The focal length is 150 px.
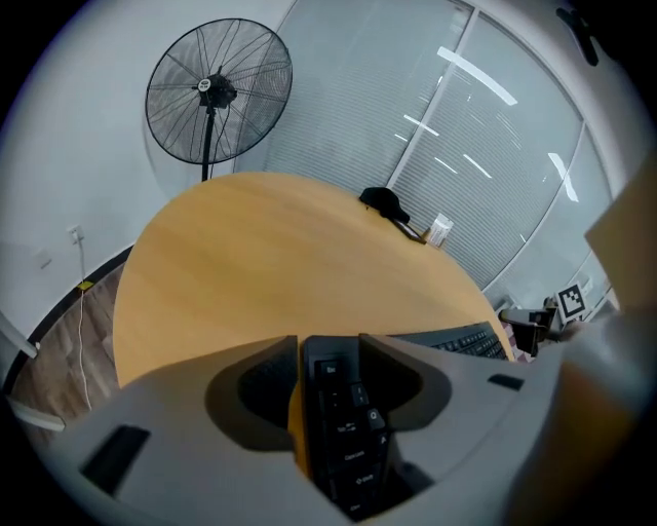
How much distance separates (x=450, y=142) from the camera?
56.6 cm

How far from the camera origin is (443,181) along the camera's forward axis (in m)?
0.686

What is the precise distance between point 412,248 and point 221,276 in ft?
1.619

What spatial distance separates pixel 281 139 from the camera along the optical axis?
30.45 inches

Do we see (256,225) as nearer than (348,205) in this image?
Yes

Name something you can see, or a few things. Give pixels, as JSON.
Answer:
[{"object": "standing fan", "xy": [217, 92]}]

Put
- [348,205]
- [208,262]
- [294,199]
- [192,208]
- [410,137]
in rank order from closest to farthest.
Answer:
[208,262] < [192,208] < [294,199] < [348,205] < [410,137]

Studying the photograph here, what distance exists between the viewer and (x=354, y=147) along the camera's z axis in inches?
28.56

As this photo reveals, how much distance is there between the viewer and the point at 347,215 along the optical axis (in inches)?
16.92

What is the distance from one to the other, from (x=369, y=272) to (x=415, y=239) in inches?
15.35

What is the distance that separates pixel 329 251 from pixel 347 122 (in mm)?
850

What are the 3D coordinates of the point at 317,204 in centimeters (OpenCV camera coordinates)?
(-3.2, -15.9, 40.0)

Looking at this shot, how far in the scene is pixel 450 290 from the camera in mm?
348

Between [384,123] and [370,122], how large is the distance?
0.248 feet

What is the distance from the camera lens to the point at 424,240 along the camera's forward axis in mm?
554

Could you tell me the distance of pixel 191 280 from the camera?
0.386 feet

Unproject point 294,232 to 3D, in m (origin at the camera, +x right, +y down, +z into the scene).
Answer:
(-0.059, -0.052, 0.250)

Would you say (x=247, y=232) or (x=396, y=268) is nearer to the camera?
(x=247, y=232)
